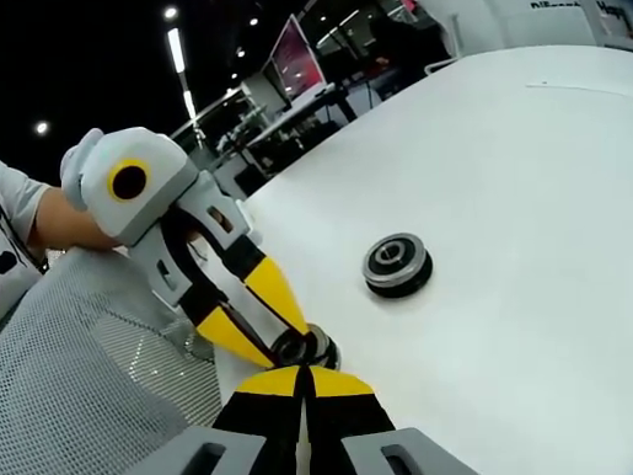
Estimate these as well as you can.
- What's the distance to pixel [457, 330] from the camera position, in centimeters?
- 11 centimeters.
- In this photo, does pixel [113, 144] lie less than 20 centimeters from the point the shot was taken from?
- Yes.
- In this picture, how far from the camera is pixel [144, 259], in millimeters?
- 141 millimeters.
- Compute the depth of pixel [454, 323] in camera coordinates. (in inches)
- 5 inches.
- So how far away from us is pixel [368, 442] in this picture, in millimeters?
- 50 millimeters.
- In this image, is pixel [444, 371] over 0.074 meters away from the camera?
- Yes.
